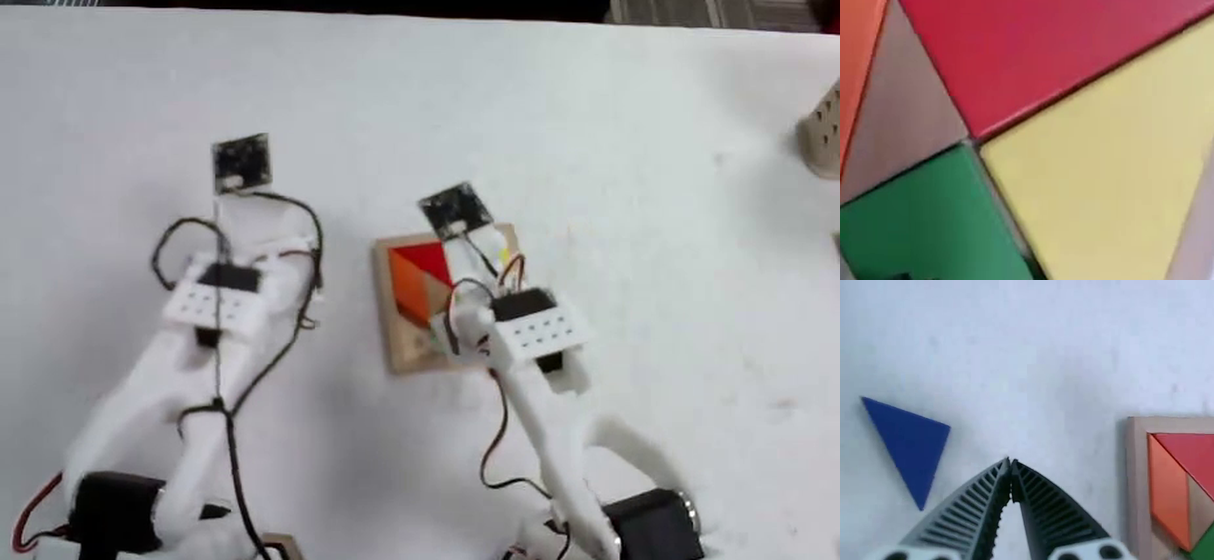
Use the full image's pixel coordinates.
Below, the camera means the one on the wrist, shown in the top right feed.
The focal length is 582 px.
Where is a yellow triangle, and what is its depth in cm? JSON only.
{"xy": [1129, 167], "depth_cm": 12.4}
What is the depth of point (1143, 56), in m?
0.121
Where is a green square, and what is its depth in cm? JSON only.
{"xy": [928, 229], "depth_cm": 12.5}
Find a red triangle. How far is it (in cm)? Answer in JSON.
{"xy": [1038, 1], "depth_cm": 11.9}
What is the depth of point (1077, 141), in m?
0.123
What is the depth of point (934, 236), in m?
0.125
